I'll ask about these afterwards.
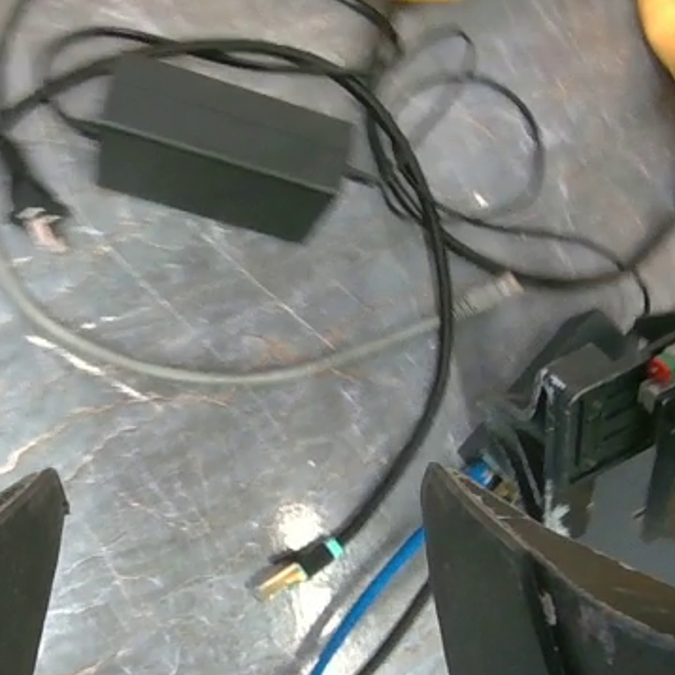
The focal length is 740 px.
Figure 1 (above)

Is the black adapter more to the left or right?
left
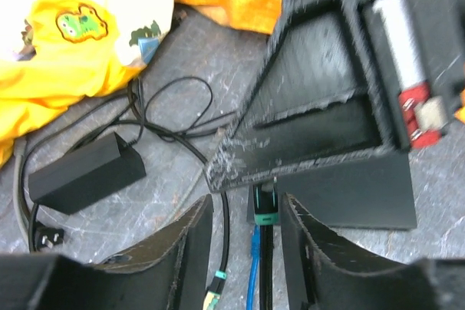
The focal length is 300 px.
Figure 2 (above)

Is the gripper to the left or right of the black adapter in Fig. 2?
right
